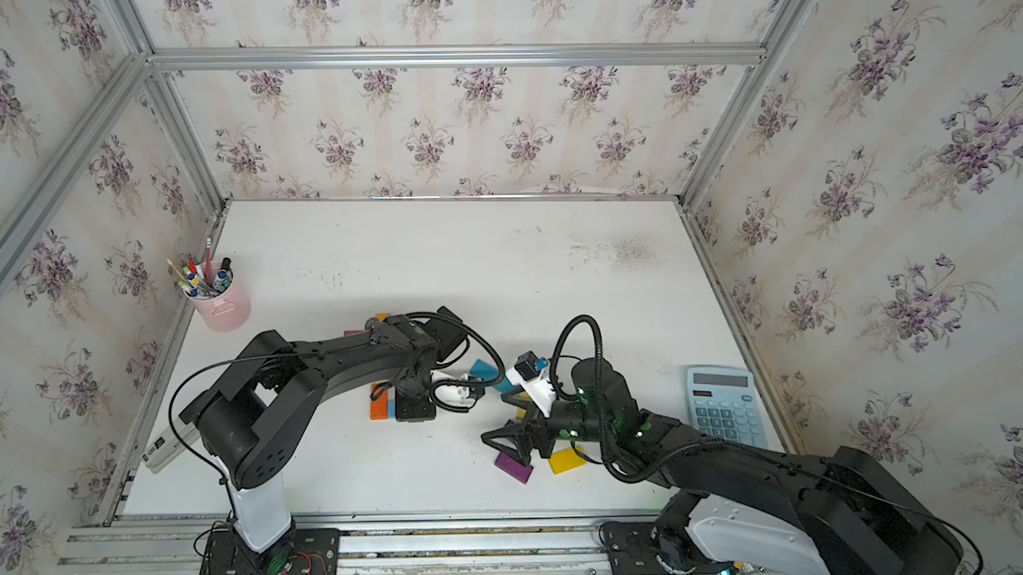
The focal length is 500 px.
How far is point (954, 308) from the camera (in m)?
0.659
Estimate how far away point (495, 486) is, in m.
0.823
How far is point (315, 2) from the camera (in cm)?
92.1
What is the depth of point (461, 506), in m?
0.797
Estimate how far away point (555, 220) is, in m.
1.268
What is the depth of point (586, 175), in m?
1.254
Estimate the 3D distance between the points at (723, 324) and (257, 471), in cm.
94.1
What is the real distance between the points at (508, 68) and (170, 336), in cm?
90.7
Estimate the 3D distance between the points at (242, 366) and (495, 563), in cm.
51.5
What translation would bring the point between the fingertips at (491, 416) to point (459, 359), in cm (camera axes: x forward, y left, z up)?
-1.8, 5.2, 9.7
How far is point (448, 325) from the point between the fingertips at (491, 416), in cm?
19.1
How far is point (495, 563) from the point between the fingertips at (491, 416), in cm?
21.0
